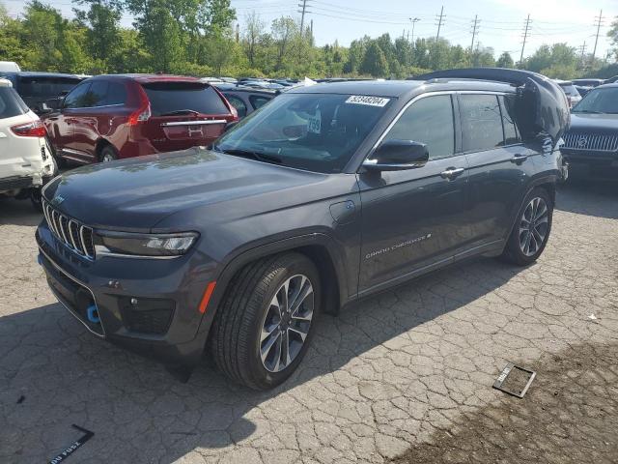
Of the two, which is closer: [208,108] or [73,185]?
[73,185]

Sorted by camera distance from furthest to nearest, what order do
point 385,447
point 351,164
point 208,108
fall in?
point 208,108, point 351,164, point 385,447

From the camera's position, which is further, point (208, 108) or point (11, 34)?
point (11, 34)

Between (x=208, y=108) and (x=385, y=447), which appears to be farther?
(x=208, y=108)

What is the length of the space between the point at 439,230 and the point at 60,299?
266 centimetres

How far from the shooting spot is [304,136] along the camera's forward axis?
3615 mm

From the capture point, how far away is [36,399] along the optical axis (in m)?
2.79

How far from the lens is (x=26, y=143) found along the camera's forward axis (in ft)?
18.7

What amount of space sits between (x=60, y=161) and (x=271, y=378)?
7.98m

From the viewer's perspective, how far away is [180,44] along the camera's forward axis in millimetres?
46094

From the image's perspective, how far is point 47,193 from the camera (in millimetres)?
3168

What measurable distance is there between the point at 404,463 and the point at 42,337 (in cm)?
253

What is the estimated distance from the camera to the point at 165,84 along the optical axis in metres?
6.97

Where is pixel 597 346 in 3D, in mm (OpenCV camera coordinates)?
(2145, 852, 3699)

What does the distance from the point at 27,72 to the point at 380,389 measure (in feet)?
35.2

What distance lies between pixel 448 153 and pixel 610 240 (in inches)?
143

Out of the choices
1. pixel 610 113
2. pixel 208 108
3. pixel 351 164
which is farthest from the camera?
pixel 610 113

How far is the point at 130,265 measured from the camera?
2467 millimetres

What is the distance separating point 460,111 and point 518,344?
6.14 feet

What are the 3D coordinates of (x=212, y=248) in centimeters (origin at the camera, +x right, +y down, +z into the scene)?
(-48, 8, 247)

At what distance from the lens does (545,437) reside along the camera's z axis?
2.70m

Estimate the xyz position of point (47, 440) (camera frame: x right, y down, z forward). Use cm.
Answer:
(-131, 104, 249)

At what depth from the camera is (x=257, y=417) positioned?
9.04 feet
